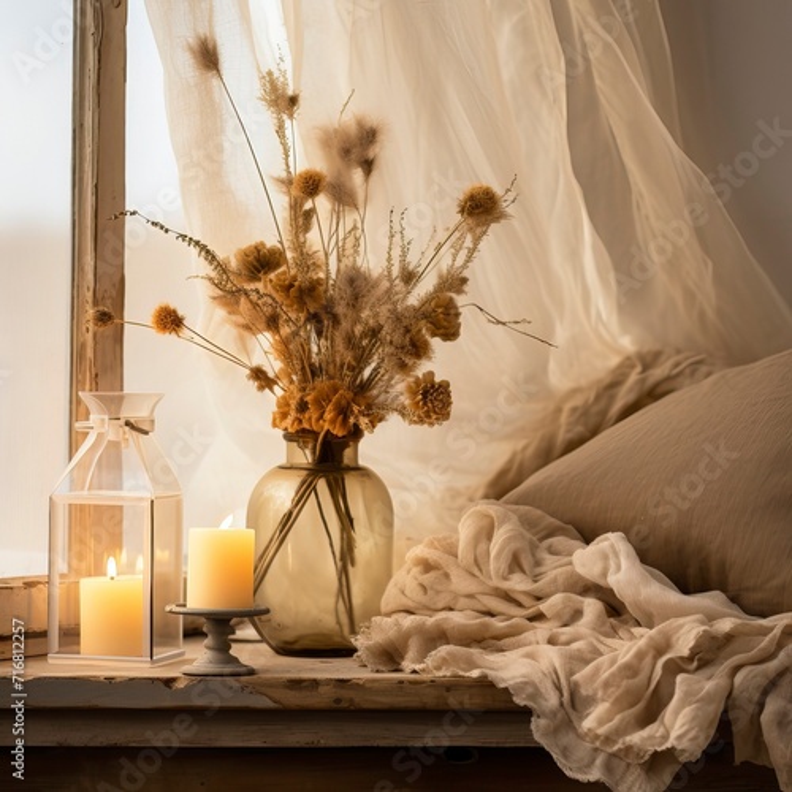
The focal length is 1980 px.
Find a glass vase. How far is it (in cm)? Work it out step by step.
Pixel: (320, 545)
Edge pixels: (312, 656), (327, 436)
Size in the image = sqrt((327 - 312)^2 + (656 - 436)^2) = 221 px
True size ≈ 22.9 cm
Distance = focal length * true size / size in the image = 1980 * 22.9 / 221 = 205.2 cm
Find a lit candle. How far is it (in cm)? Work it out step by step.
Pixel: (111, 615)
Edge pixels: (111, 556), (111, 656)
Size in the image = 656 - 556 = 100 px
True size ≈ 10.1 cm
Distance = focal length * true size / size in the image = 1980 * 10.1 / 100 = 200.0 cm
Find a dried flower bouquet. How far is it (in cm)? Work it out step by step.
Pixel: (335, 298)
Edge pixels: (282, 70), (354, 621)
Size in the image = sqrt((354 - 282)^2 + (621 - 70)^2) = 556 px
True size ≈ 58.2 cm
Distance = focal length * true size / size in the image = 1980 * 58.2 / 556 = 207.3 cm
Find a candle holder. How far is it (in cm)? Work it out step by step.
Pixel: (217, 640)
Edge pixels: (213, 610), (222, 675)
Size in the image = sqrt((222 - 213)^2 + (675 - 610)^2) = 66 px
True size ≈ 6.3 cm
Distance = focal length * true size / size in the image = 1980 * 6.3 / 66 = 189.0 cm
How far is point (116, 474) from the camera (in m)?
2.03
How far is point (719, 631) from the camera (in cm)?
183.0
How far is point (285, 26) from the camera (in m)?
2.24
